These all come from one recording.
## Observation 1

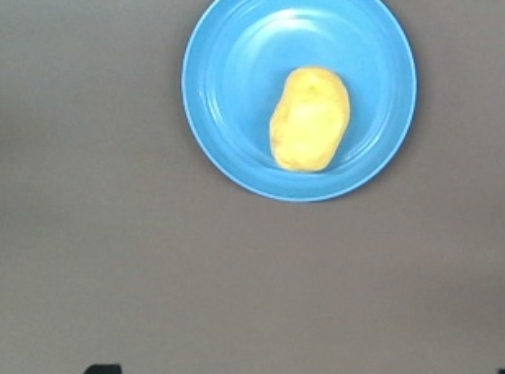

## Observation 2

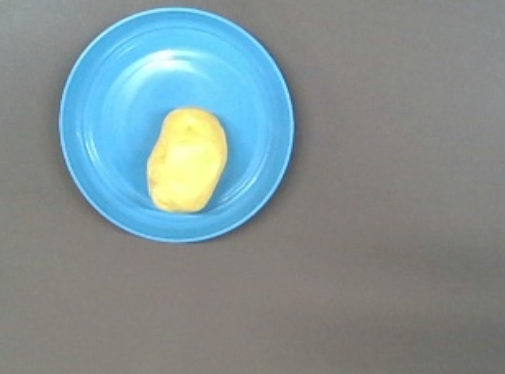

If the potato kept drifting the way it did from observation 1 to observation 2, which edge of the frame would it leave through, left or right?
left
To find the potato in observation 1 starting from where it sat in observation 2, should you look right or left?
right
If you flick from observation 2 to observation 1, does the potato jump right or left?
right
